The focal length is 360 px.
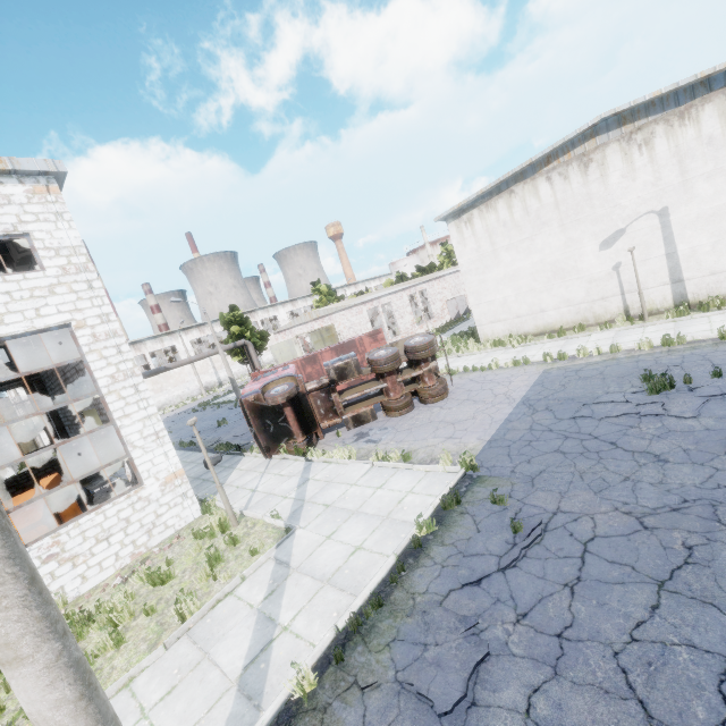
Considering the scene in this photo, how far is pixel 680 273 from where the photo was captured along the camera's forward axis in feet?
51.4

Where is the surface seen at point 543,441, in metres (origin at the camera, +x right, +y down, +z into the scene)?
(4.63, 2.02, 9.28)

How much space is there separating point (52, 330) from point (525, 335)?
68.0 feet

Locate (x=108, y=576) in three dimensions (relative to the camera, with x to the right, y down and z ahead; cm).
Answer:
(-702, 589, 1000)

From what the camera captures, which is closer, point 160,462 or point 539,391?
point 160,462

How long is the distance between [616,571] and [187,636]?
292 inches

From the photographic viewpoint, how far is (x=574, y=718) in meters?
3.80

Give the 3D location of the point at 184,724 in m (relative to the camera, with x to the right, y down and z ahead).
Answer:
(-2.54, 5.14, 5.16)

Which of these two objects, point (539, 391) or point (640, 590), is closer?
point (640, 590)

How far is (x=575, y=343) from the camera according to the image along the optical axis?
1661cm

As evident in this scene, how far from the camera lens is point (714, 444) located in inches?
280

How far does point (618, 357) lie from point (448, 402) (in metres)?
6.24

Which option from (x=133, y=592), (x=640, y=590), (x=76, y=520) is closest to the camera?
(x=640, y=590)

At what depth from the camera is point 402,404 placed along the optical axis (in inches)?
580

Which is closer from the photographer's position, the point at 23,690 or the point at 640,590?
the point at 23,690

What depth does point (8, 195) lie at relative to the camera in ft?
31.4

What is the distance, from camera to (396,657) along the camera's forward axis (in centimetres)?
507

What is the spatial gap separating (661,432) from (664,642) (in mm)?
5222

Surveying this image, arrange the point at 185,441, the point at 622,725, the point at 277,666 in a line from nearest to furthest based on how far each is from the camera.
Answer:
1. the point at 622,725
2. the point at 277,666
3. the point at 185,441

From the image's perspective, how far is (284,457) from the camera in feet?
48.1

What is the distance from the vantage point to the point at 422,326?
35500 millimetres

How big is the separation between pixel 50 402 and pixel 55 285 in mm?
17714

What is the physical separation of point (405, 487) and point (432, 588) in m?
3.41
